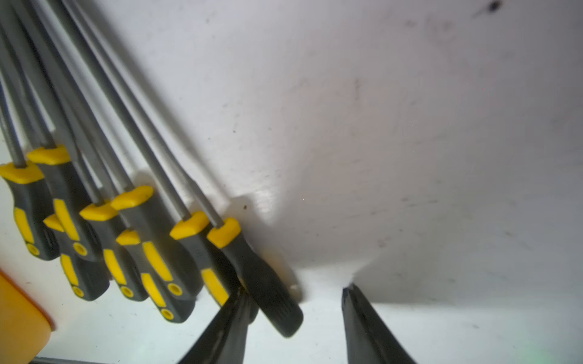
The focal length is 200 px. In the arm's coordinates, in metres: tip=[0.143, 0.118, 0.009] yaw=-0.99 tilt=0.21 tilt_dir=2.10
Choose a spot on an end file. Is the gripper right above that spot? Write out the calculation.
End file: at (252, 267)
Where the gripper would land: (296, 282)
Gap right in the image ≈ -0.019 m
Gap up in the image ≈ 0.013 m
Image right, in the arm's axes = (cos(yaw), sin(yaw)) = (cos(-0.99), sin(-0.99)) = (0.549, -0.836)
Image up, in the arm's axes = (-sin(yaw), cos(yaw)) = (0.836, 0.549)
Move = gap right × image right + gap up × image up = -0.019 × (0.549, -0.836) + 0.013 × (0.836, 0.549) = (0.000, 0.023) m
Goal = tip + move = (0.143, 0.118) + (0.000, 0.023) = (0.143, 0.141) m
Length of the move = √(0.000² + 0.023²) = 0.023 m
Lined up (within 0.02 m)? 0.023 ≥ 0.02, so no
